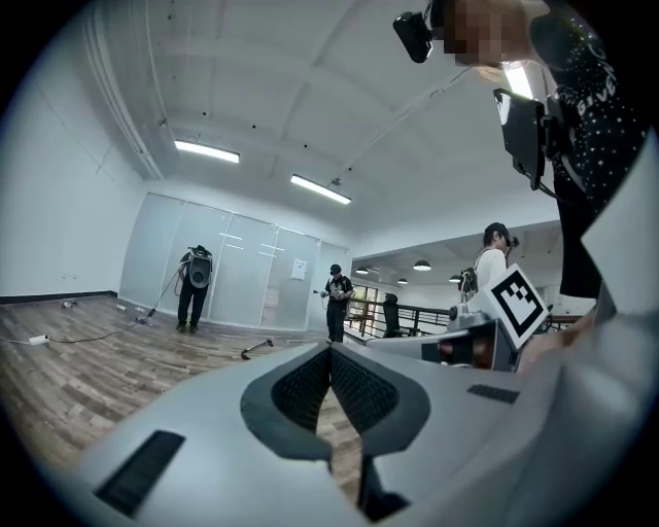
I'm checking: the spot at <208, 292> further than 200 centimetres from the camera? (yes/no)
yes
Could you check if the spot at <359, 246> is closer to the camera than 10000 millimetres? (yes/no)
yes
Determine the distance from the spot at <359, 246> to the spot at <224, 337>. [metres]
3.844 metres
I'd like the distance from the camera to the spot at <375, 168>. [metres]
I'd say 3.040 metres.
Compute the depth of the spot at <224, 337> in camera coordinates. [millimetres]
2239 millimetres, roughly.
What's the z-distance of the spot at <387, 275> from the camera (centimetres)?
Estimated at 508.2 centimetres.
